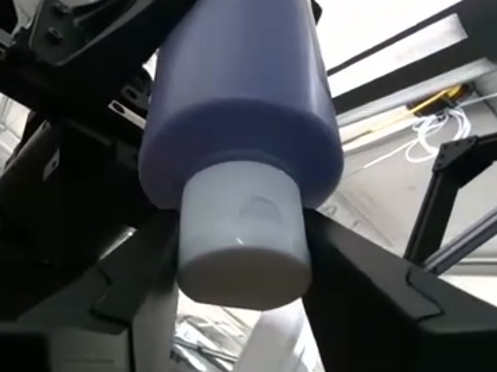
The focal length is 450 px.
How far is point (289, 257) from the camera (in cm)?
8.4
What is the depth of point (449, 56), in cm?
117.5
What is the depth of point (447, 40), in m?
1.19
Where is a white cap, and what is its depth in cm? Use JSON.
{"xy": [245, 261], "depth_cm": 8.5}
